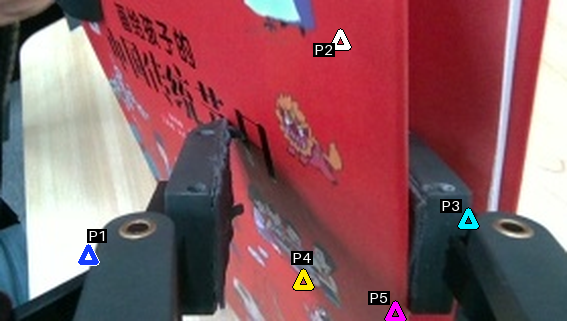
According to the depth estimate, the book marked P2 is 6 cm from the camera.
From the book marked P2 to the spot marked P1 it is 31 cm.
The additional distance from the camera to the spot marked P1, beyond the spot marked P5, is 24 cm.
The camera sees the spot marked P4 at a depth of 13 cm.
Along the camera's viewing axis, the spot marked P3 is 8 cm out.
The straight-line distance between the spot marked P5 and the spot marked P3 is 2 cm.
